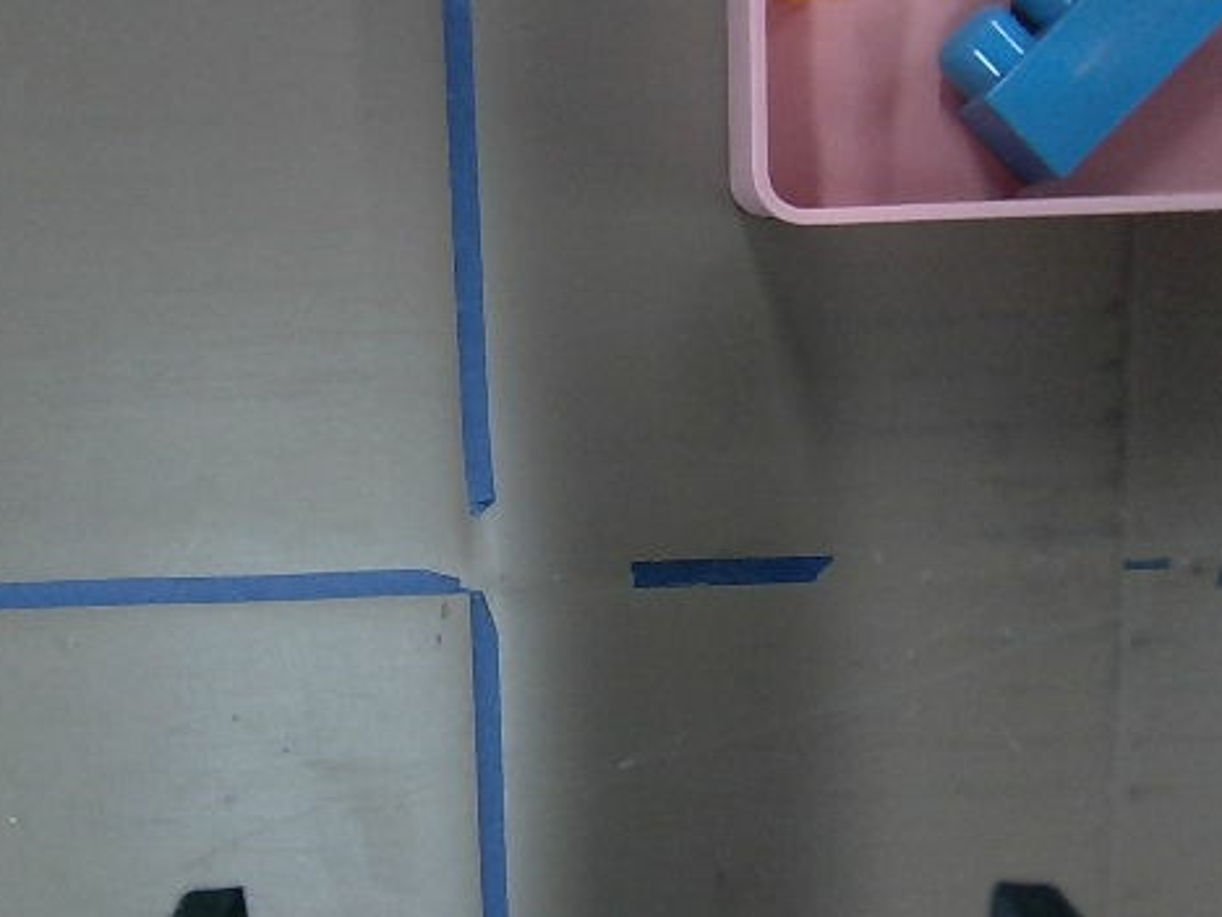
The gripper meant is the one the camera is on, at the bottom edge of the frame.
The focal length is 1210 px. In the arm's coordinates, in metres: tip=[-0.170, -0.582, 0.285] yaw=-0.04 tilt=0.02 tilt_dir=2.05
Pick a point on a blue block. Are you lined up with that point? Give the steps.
Blue block: at (1113, 3)
Going straight down, the gripper lands at: (579, 544)
Error right in the image ~ 0.172 m
Error up in the image ~ 0.179 m
Image right, in the arm's axes = (cos(yaw), sin(yaw)) = (cos(-0.04), sin(-0.04)) = (0.999, -0.040)
Image up, in the arm's axes = (-sin(yaw), cos(yaw)) = (0.040, 0.999)
Move = error right * image right + error up * image up = 0.172 * (0.999, -0.040) + 0.179 * (0.040, 0.999) = (0.179, 0.172) m
Goal = tip + move = (-0.170, -0.582) + (0.179, 0.172) = (0.009, -0.410) m
Length of the move = sqrt(0.179**2 + 0.172**2) = 0.248 m
Lined up (within 0.02 m)? 0.248 >= 0.02, so no
